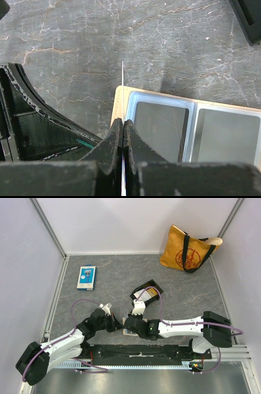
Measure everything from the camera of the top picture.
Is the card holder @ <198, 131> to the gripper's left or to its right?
right
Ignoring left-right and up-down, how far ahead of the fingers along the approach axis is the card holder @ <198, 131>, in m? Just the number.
0.027
